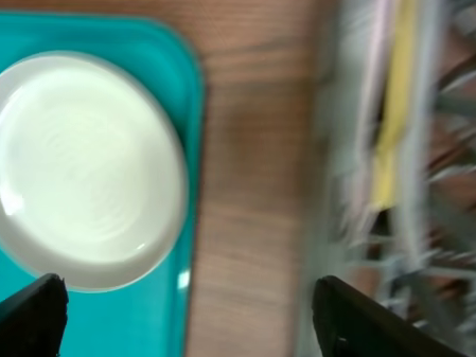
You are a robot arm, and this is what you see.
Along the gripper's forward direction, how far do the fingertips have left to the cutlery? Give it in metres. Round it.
Close to 0.11m.
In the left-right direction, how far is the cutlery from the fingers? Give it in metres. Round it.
Approximately 0.11m right.
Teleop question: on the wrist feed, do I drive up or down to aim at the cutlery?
Up, as the camera sees it.
